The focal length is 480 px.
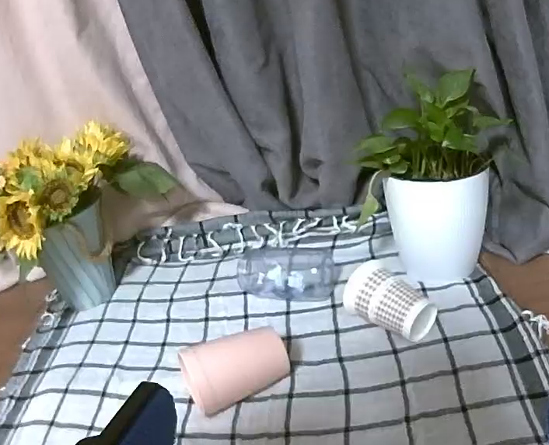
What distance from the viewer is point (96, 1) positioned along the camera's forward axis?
0.688m

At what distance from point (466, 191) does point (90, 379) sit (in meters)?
0.520

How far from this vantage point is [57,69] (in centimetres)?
70.6

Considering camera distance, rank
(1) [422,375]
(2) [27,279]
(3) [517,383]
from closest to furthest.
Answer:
(3) [517,383] < (1) [422,375] < (2) [27,279]

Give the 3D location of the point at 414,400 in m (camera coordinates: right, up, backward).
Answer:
(0.133, -0.175, -0.431)

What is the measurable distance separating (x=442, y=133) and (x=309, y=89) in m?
0.213

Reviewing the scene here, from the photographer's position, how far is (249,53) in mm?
670

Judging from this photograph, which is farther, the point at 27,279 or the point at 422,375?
the point at 27,279

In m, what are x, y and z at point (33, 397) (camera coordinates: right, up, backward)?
(-0.324, -0.218, -0.541)

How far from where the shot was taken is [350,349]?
1.713 ft

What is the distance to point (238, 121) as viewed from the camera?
28.37 inches

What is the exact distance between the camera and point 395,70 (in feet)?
2.108

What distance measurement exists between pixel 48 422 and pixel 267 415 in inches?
10.81

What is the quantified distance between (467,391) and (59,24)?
2.473ft

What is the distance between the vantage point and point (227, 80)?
2.275ft

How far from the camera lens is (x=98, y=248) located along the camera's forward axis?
0.704 m

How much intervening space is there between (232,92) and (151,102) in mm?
166

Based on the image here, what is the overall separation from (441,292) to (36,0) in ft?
2.481

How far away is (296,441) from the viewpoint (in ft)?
1.373

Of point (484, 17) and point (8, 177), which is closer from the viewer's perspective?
point (484, 17)

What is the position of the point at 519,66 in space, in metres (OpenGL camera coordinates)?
(0.288, 0.195, -0.502)

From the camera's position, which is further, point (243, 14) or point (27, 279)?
point (27, 279)

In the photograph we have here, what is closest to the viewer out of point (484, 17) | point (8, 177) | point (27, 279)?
point (484, 17)
